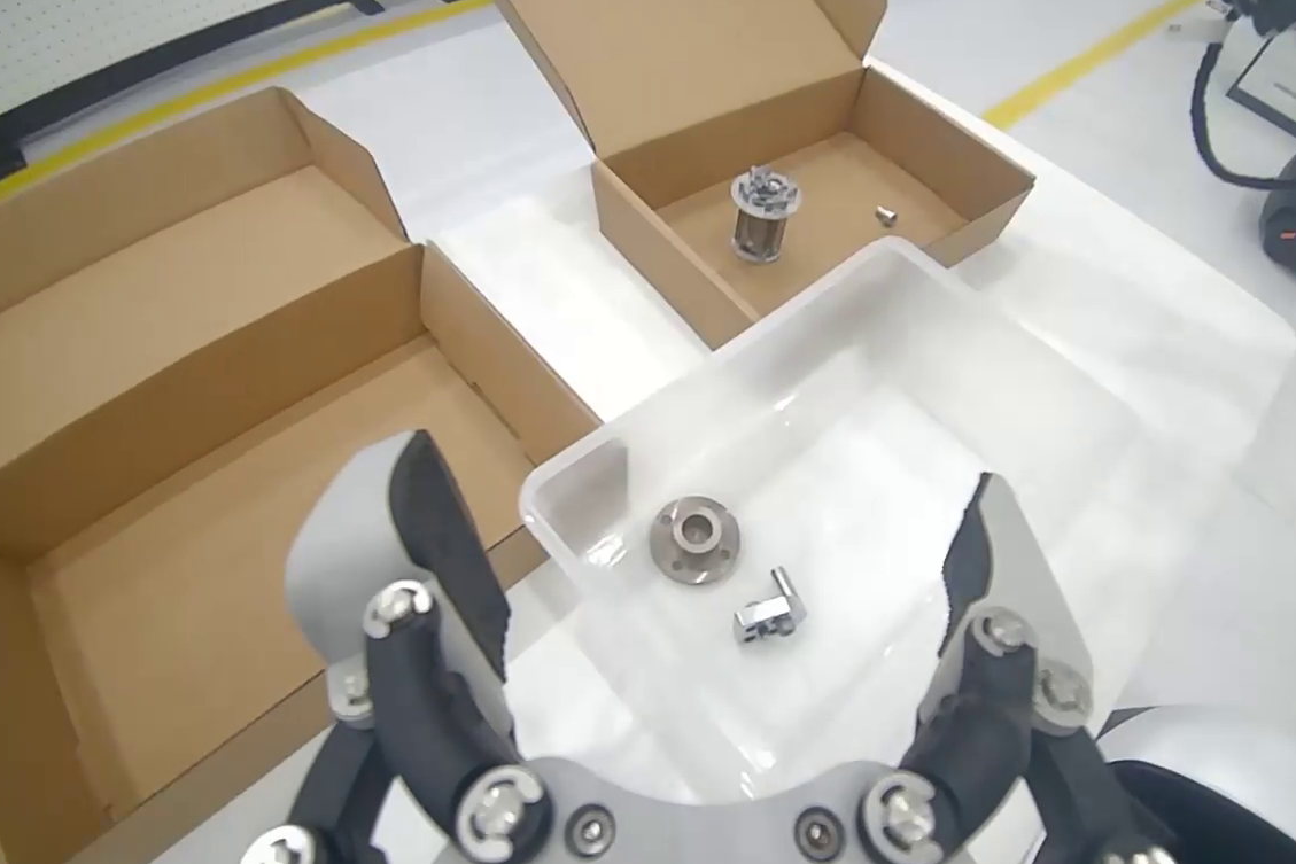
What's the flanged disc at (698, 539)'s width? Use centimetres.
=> 5.7 cm
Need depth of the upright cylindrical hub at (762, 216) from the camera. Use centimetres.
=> 41.9 cm
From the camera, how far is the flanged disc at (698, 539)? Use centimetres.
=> 33.8 cm
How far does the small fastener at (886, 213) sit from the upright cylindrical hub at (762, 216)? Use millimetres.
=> 158 mm
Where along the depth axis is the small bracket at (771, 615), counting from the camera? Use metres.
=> 0.314 m
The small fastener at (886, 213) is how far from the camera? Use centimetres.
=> 50.3 cm
